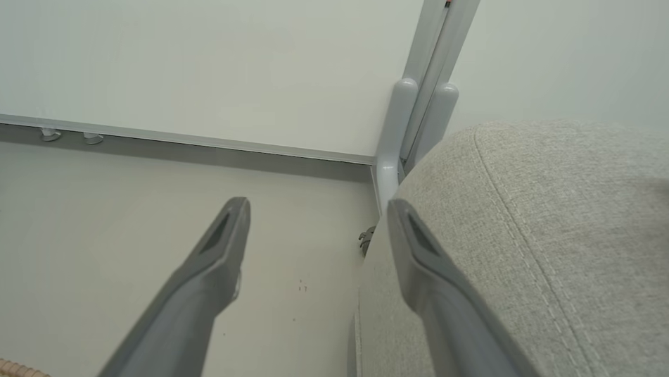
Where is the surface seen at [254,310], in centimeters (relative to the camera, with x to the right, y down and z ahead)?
(-10.9, 16.4, 46.2)

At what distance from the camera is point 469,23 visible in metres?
0.508

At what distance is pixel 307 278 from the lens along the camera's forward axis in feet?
1.684

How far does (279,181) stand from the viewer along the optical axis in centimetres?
66.6

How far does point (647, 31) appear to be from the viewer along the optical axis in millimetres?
515

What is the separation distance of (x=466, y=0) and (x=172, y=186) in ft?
1.846

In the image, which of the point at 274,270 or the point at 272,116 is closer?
the point at 274,270

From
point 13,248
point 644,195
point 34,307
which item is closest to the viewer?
point 644,195

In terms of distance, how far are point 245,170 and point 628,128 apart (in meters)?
0.569

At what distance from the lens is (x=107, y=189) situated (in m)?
0.580

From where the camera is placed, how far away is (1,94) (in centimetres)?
54.4

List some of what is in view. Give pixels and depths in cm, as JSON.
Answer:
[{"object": "seat", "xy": [594, 278], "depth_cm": 15.5}]

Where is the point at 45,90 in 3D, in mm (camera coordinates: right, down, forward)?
(-503, -170, 544)

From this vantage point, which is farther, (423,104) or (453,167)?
(423,104)

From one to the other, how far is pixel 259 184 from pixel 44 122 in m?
0.416

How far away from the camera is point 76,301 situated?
426 mm

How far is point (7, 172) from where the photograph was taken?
56.9 cm

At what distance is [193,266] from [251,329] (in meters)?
0.405
